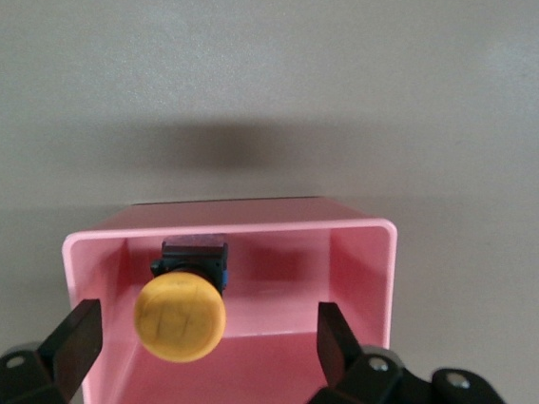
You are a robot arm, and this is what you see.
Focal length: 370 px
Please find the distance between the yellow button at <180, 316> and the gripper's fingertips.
~2.0 cm

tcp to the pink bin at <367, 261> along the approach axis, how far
~2.0 cm

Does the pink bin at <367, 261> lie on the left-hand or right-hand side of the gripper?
Right

